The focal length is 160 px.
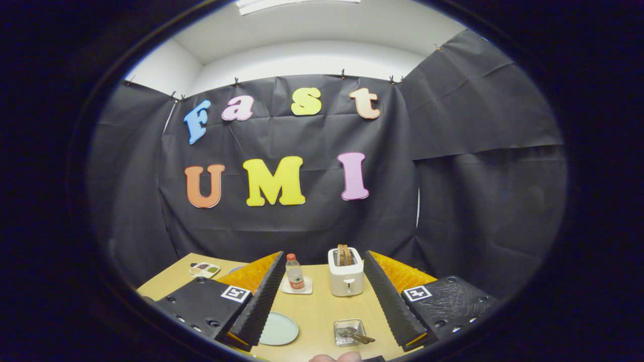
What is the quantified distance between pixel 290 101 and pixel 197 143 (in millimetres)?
716

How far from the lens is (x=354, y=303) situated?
0.419 m

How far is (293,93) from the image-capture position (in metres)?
0.868

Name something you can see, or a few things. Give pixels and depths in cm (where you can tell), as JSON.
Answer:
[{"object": "small bottle", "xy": [295, 273], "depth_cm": 48.6}, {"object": "pale green plate", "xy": [279, 329]}, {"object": "small square cutlery holder", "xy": [347, 331]}, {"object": "wooden table", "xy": [317, 306]}, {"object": "white toaster", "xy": [345, 274], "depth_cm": 44.9}, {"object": "small sectioned dish", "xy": [204, 270]}]

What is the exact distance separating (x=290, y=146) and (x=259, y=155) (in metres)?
0.185

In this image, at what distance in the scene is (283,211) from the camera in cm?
86.7

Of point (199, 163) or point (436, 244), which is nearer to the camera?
point (436, 244)

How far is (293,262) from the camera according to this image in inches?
19.50

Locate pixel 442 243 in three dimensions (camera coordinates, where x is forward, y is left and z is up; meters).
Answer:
(0.590, -0.568, -0.332)

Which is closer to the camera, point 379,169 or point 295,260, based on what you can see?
point 295,260

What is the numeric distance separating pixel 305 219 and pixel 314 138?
1.726 ft

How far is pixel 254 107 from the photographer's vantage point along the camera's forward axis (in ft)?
2.792

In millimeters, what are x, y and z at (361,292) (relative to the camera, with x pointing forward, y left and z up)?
(483, -137, -486)

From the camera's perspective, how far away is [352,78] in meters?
0.892

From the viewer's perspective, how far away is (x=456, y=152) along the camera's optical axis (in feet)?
1.725

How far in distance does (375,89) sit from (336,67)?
0.376 meters

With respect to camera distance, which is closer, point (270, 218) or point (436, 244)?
point (436, 244)

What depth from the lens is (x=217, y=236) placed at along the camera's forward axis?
80.9 centimetres
